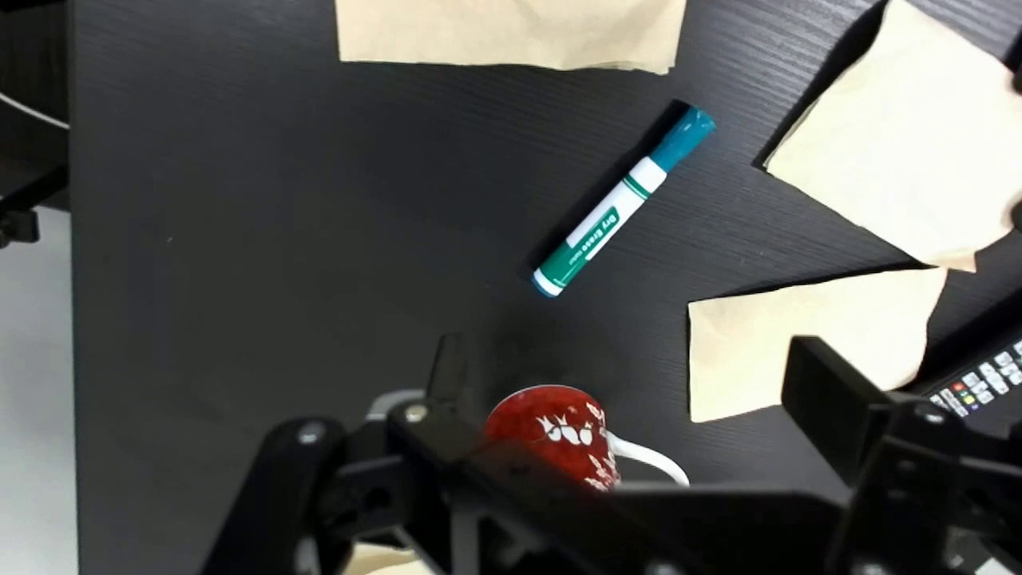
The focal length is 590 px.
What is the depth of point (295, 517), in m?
0.087
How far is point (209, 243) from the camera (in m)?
0.336
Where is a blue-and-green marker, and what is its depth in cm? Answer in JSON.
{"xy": [617, 208], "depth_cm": 32.9}
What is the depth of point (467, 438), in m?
0.105
